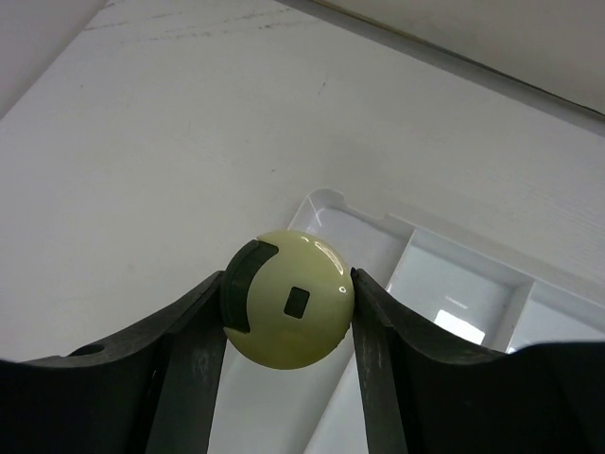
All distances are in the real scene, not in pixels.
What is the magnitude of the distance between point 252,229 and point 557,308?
23.2 centimetres

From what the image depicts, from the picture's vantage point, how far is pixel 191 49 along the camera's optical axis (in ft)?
1.283

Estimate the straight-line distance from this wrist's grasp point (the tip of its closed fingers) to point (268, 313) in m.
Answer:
0.027

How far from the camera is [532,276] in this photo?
0.234 meters

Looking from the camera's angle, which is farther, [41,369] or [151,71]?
[151,71]

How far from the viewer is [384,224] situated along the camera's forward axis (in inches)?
11.51

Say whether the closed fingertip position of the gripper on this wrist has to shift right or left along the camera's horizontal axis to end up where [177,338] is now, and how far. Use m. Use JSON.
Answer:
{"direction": "left", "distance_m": 0.023}

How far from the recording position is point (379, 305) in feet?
0.331

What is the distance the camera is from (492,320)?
0.858ft

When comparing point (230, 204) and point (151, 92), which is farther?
point (151, 92)

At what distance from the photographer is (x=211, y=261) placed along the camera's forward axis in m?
0.313

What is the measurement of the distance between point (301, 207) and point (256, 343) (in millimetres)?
192

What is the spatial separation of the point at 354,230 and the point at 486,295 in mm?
107

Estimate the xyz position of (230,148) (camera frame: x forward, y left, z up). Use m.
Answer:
(0.345, 0.068, 0.075)

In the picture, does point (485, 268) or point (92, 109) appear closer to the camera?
point (485, 268)

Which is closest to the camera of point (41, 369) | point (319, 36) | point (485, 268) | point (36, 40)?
point (41, 369)

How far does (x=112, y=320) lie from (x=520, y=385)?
33.8 centimetres

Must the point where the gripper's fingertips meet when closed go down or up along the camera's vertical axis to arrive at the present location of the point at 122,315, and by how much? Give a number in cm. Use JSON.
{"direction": "down", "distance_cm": 5.3}

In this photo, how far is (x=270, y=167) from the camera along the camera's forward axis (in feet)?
1.088

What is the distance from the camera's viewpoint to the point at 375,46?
1.162 ft

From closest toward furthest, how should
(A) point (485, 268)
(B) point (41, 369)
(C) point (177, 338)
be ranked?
(B) point (41, 369) → (C) point (177, 338) → (A) point (485, 268)

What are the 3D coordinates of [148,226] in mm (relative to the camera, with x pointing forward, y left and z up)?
(333, 139, 3)

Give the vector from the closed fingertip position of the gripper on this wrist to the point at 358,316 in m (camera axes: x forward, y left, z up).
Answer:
(-0.033, -0.022, -0.008)

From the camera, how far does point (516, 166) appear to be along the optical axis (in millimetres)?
296

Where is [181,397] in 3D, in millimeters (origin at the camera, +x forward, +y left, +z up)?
(83, 28, -38)

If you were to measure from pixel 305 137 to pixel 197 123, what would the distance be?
11.0 cm

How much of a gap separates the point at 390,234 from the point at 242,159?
148 millimetres
